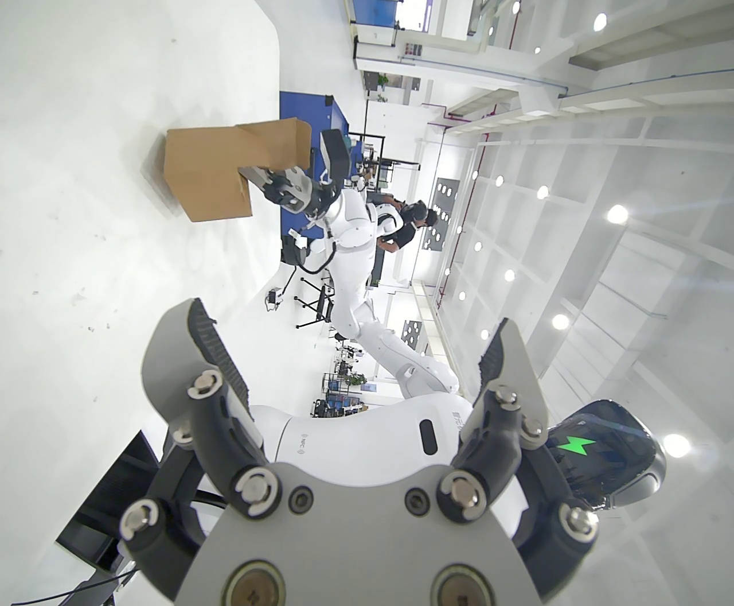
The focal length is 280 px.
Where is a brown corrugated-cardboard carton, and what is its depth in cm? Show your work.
Location: (205, 160)
Endpoints: (235, 126), (243, 216)
Size in the image = sqrt((243 - 235)^2 + (216 - 126)^2) = 90 px
True size: about 11.3 cm
Distance = focal length * true size / size in the image = 280 * 11.3 / 90 = 35.2 cm
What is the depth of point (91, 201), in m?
0.244
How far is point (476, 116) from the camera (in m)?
6.658
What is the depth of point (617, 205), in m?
3.509
